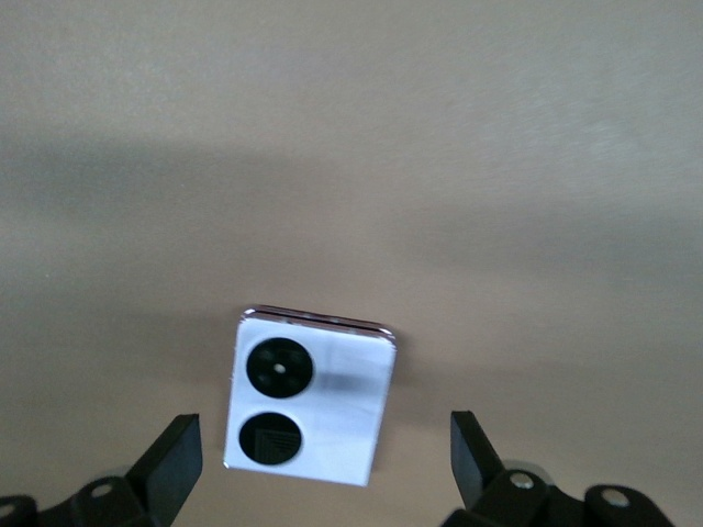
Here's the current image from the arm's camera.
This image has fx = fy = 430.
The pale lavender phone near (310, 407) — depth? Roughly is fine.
8 inches
